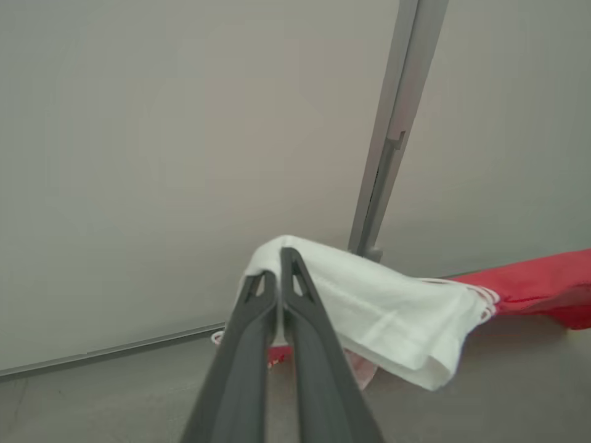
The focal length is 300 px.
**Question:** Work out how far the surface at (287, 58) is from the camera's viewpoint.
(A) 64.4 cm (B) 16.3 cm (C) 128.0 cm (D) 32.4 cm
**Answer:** D

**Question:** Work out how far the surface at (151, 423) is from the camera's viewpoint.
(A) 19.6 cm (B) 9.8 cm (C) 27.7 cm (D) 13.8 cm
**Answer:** C

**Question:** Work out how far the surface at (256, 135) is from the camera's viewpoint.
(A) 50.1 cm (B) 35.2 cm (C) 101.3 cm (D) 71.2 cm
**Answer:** B

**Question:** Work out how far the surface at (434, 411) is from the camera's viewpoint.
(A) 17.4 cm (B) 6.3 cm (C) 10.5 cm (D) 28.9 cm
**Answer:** D

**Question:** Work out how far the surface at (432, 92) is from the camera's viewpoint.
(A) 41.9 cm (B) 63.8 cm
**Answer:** A

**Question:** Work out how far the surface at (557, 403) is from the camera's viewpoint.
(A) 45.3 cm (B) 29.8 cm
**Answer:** B

